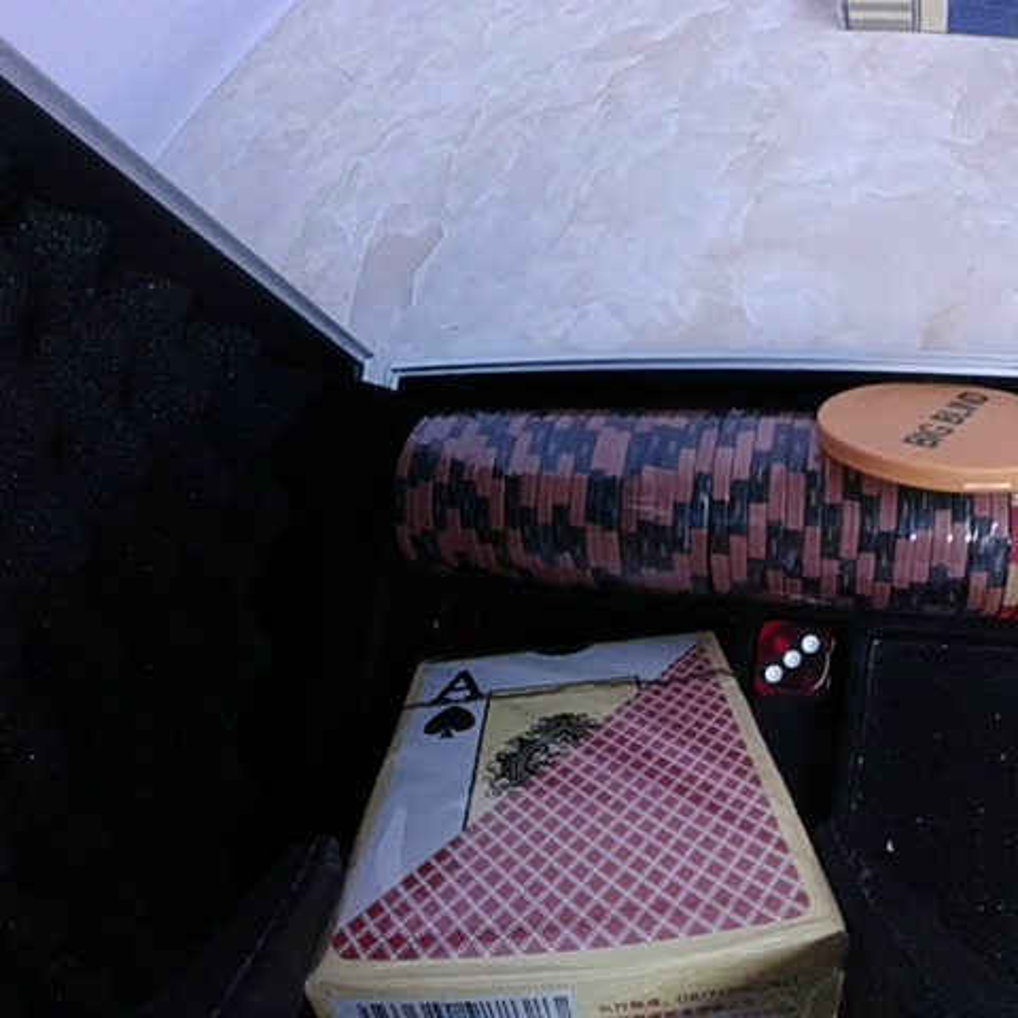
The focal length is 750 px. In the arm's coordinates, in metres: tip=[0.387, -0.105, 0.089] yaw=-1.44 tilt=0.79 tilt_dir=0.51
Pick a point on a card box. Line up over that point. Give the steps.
Card box: at (582, 851)
Spot straight below the gripper: (571, 880)
Gap right in the picture ≈ 0.005 m
Gap up in the picture ≈ 0.006 m
Picture right, in the arm's axes = (cos(yaw), sin(yaw)) = (cos(-1.44), sin(-1.44)) = (0.130, -0.991)
Picture up, in the arm's axes = (-sin(yaw), cos(yaw)) = (0.991, 0.130)
Move = gap right × picture right + gap up × picture up = 0.005 × (0.130, -0.991) + 0.006 × (0.991, 0.130) = (0.007, -0.004) m
New position = tip + move = (0.387, -0.105) + (0.007, -0.004) = (0.394, -0.109) m
Distance to move = √(0.007² + (-0.004)²) = 0.008 m
Lined up to begin with (within 0.02 m)? 0.008 < 0.02, so yes
